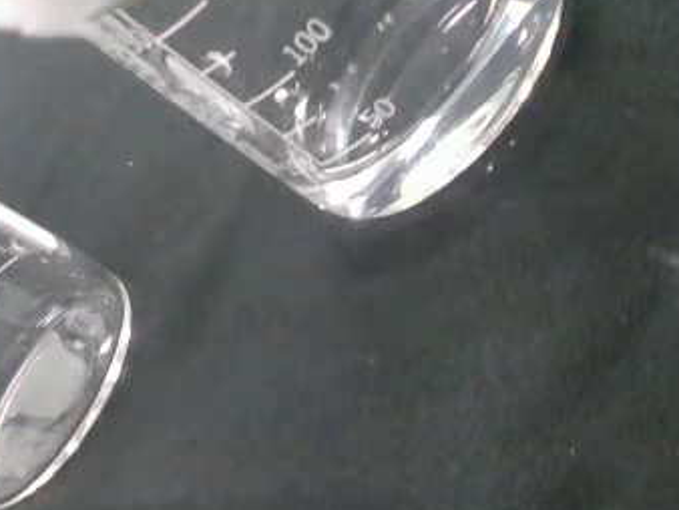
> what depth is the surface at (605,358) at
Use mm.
161
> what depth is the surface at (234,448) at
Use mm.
218
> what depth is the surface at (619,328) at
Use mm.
162
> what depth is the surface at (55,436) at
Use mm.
264
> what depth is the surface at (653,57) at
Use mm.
189
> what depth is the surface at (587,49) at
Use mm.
204
